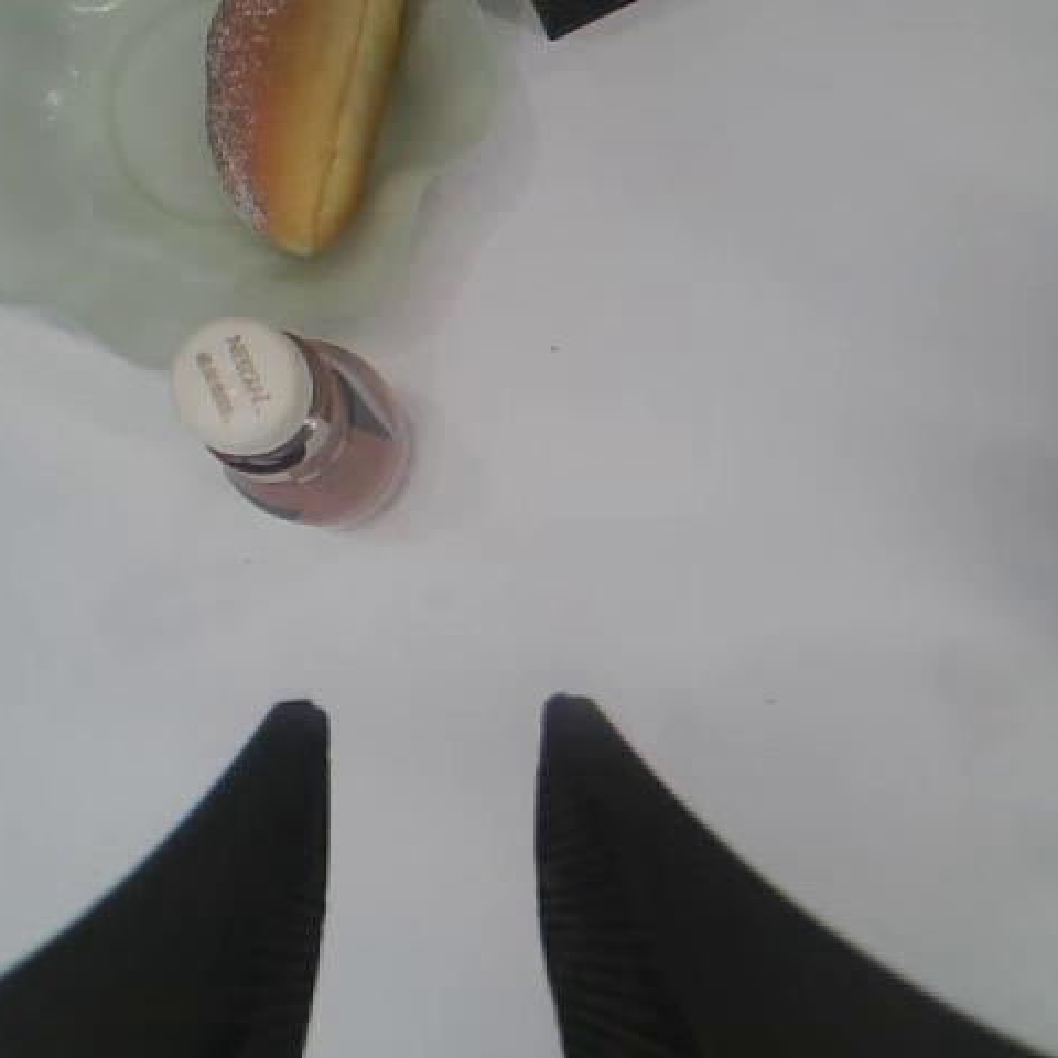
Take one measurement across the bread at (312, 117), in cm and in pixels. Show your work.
Actual size ≈ 5.9 cm
Opposite edges: (207, 91), (376, 134)
Size in the image = √((376 − 207)² + (134 − 91)²) = 174 px
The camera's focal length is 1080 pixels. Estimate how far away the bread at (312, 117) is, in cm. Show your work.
Distance from the camera = focal length × actual size ÷ size in the image = 1080 × 5.9 ÷ 174 = 36.6 cm
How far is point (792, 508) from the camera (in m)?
0.395
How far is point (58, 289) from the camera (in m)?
0.382
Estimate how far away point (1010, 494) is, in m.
0.388
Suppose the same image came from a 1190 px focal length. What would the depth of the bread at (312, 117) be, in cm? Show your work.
Distance from the camera = focal length × actual size ÷ size in the image = 1190 × 5.9 ÷ 174 = 40.4 cm
